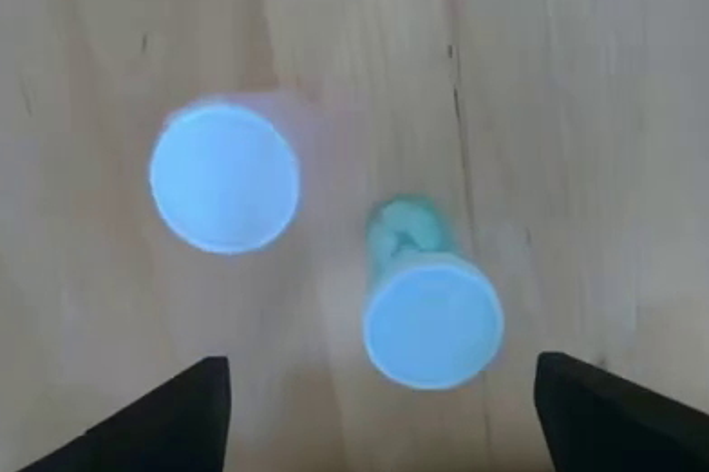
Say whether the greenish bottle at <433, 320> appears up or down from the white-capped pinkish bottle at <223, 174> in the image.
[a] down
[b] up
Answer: a
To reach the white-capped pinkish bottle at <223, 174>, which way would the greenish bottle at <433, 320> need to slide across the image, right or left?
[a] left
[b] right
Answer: a
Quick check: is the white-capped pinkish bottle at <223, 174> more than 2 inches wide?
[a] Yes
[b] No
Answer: b
